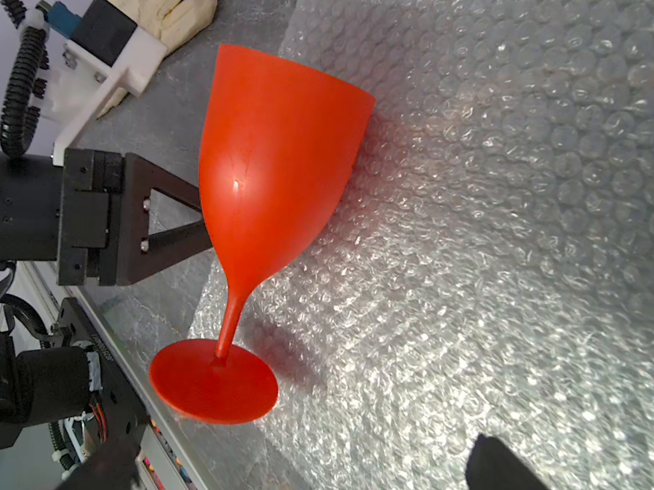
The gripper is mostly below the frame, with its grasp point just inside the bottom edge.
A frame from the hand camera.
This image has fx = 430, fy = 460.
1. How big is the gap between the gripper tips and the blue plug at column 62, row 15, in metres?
0.246 metres.
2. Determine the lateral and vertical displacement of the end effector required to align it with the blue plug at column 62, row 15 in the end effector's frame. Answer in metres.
Left: 0.131 metres and up: 0.077 metres.
